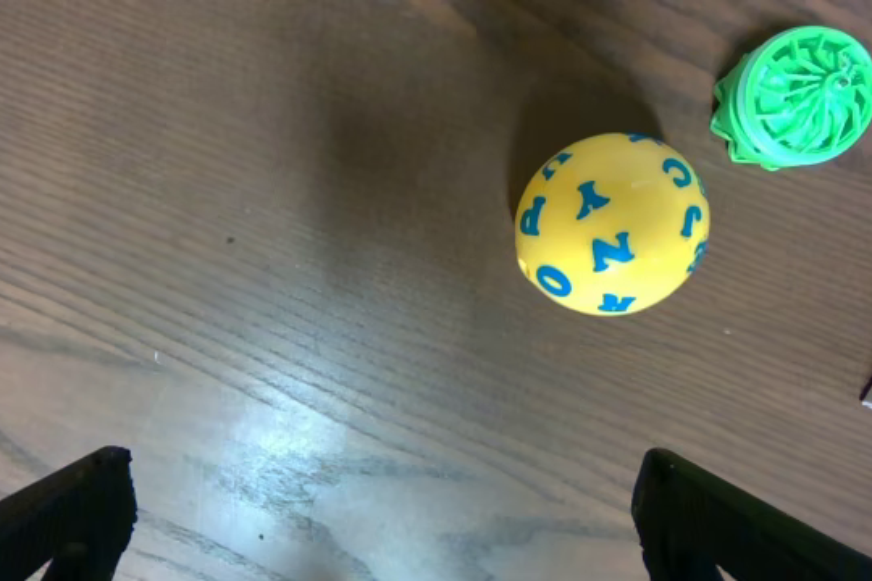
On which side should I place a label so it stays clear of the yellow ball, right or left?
left
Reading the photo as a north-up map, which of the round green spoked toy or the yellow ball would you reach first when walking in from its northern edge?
the round green spoked toy
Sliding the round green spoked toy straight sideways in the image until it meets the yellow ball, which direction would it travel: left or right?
left
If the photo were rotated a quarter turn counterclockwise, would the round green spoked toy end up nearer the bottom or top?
top
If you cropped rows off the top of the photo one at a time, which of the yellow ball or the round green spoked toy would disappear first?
the round green spoked toy
